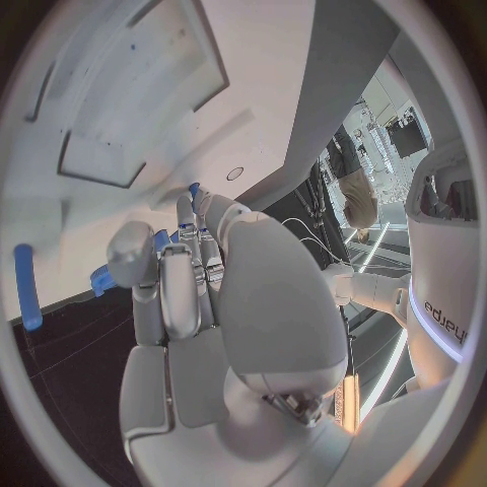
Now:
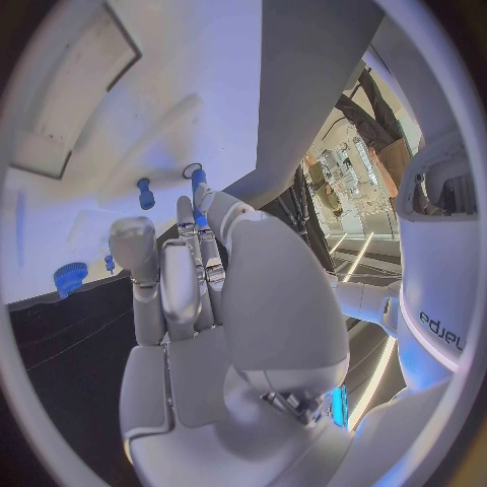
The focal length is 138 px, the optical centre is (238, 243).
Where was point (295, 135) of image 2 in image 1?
[318, 135]
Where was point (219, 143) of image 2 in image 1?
[260, 148]
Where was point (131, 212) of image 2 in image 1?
hidden
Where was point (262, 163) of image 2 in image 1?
[288, 160]
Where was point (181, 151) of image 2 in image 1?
[230, 156]
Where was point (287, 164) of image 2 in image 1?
[307, 161]
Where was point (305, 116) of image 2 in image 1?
[329, 118]
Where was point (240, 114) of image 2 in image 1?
[280, 124]
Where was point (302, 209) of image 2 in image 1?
[319, 201]
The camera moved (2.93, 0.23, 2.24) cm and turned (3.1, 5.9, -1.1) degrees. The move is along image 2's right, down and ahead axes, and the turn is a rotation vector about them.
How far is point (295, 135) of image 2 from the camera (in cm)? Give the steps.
Match in image 1: (318, 135)
Lens distortion: too large to triangulate
Depth by eye: about 18.4 cm
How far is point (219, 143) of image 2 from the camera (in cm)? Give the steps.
Match in image 1: (260, 148)
Lens distortion: too large to triangulate
Depth by eye: about 12.1 cm
